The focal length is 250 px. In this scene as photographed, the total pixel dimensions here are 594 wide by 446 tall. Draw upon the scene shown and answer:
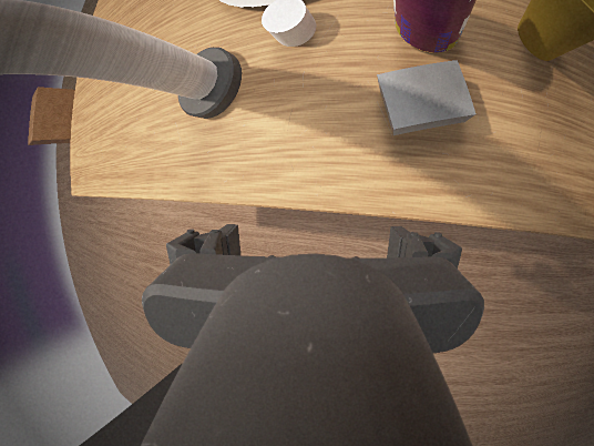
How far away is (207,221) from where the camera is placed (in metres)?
1.392

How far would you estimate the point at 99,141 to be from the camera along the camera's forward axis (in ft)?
1.260

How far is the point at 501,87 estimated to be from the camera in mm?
152

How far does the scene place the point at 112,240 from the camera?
6.324 ft

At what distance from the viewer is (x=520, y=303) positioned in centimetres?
83.0

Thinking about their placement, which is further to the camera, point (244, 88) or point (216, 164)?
point (216, 164)

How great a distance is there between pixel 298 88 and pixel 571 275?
1532 mm

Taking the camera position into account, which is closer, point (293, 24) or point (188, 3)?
point (293, 24)

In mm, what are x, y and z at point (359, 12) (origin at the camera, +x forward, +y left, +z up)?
(185, -62, 216)

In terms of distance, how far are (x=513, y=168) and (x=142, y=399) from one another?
2.390 m

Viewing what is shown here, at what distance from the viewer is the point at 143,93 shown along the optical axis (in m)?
0.310

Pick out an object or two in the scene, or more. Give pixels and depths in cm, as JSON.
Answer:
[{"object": "block", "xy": [426, 97], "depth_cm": 15.7}, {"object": "cylinder", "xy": [289, 21], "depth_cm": 18.1}]

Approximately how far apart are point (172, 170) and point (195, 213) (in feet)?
3.921

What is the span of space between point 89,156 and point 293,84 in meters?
0.504

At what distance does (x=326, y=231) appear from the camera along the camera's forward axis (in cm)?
114.0

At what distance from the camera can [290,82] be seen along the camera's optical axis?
227 mm

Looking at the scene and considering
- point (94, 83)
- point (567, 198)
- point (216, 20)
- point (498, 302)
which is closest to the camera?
point (567, 198)

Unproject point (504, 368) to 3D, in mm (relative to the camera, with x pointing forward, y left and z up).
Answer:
(890, -1189, -842)
